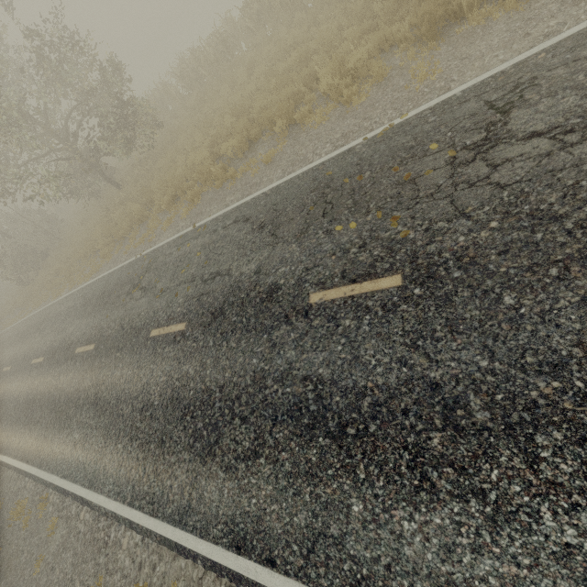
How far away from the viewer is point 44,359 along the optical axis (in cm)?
1229

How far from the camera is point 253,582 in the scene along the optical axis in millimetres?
3631

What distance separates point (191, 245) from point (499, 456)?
328 inches

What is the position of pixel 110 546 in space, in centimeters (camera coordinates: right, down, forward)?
(-347, 480, 557)

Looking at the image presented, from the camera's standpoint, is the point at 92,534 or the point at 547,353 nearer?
the point at 547,353

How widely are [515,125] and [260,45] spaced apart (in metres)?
14.1

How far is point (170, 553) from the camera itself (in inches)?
183

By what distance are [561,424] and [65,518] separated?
31.8 feet

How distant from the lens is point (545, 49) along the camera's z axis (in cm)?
441

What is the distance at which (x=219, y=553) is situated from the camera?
4035 millimetres

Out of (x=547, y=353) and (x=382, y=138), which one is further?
(x=382, y=138)

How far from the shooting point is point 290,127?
343 inches

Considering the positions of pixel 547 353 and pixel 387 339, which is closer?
pixel 547 353

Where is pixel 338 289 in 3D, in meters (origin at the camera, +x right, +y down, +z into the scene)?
(0.71, -0.06, 4.62)

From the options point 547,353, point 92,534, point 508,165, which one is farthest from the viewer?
point 92,534

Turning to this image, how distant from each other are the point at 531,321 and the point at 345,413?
2279mm

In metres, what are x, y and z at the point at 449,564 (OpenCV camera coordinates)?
(1.40, 2.43, 2.63)

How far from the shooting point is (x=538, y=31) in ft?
15.8

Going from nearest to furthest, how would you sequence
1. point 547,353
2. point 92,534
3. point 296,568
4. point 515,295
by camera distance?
point 547,353 → point 515,295 → point 296,568 → point 92,534

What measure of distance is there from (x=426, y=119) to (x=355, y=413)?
5.12 meters

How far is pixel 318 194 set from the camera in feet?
20.0

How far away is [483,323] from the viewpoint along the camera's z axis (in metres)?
3.23

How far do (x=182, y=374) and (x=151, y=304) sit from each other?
10.5 ft
